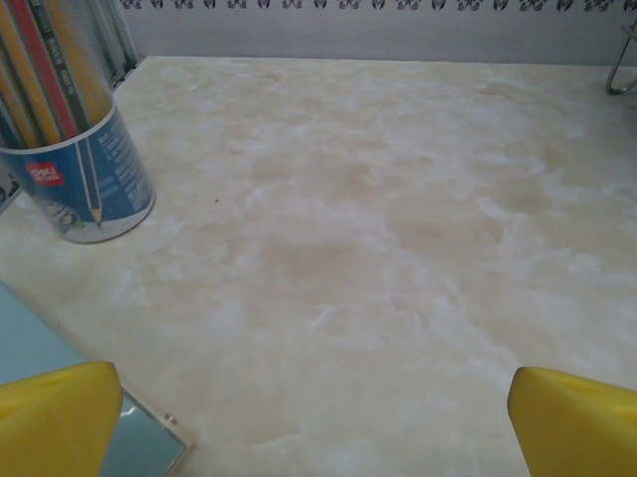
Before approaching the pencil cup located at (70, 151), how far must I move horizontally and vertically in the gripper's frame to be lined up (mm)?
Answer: 127 mm to the left, then 26 mm up.
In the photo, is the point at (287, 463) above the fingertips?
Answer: No.
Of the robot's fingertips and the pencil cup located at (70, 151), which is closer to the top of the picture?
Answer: The pencil cup located at (70, 151).
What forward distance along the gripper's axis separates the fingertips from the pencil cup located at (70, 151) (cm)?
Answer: 13.1 cm.
